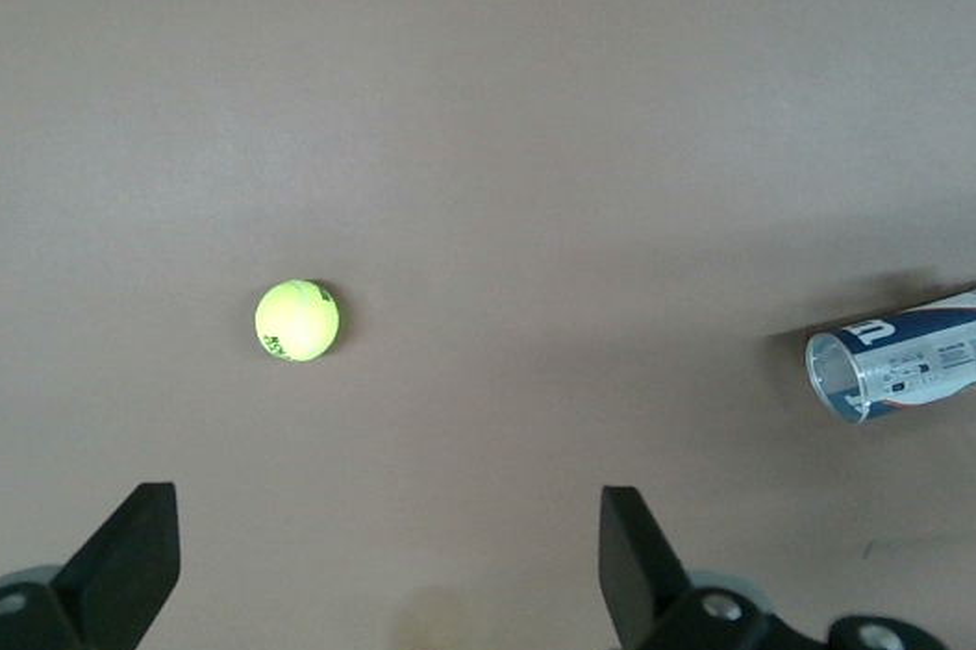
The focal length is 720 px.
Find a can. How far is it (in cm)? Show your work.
Position in the image: (921, 360)
Edge pixels: (908, 309), (936, 401)
Span in pixels = √((936 - 908)² + (401 - 309)²) = 96 px
True span ≈ 7.4 cm
Depth = focal length × true span / span in pixels = 720 × 7.4 / 96 = 55.5 cm
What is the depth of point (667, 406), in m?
0.636
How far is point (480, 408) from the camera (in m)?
0.641
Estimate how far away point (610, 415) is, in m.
0.638
